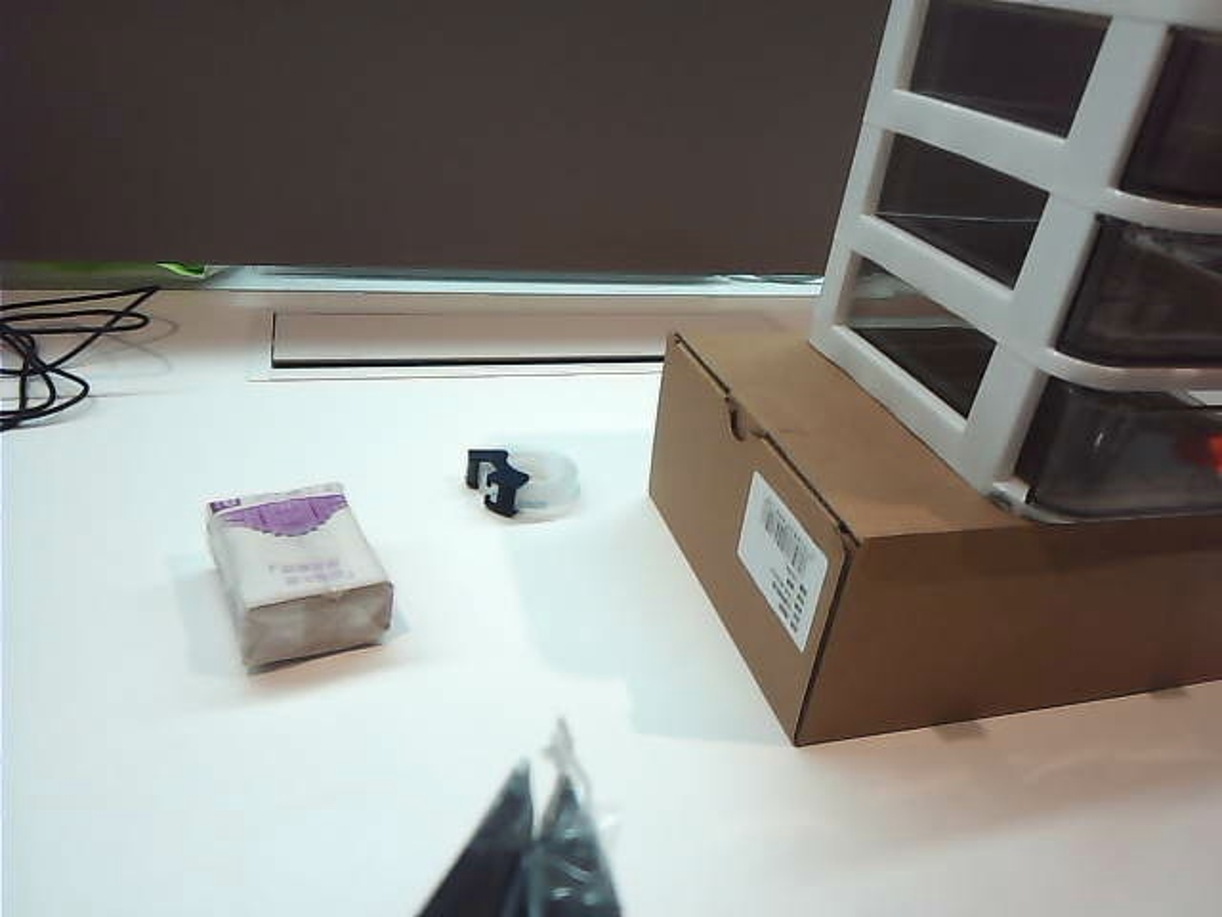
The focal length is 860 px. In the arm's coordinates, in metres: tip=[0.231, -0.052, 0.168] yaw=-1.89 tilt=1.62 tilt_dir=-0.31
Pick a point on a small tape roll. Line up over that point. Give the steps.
Small tape roll: pixel (526, 480)
Going straight down, the gripper lands: below the image
Error right in the image ≈ -0.032 m
Error up in the image ≈ 0.310 m
Image right, in the arm's axes = (cos(yaw), sin(yaw)) = (cos(-1.89), sin(-1.89)) = (-0.314, -0.949)
Image up, in the arm's axes = (-sin(yaw), cos(yaw)) = (0.949, -0.314)
Move = error right * image right + error up * image up = -0.032 * (-0.314, -0.949) + 0.310 * (0.949, -0.314) = (0.304, -0.067) m
New position = tip + move = (0.231, -0.052) + (0.304, -0.067) = (0.535, -0.119) m
Length of the move = sqrt(0.304^2 + (-0.067)^2) = 0.311 m
Already lined up (within 0.02 m)? 0.311 >= 0.02, so no
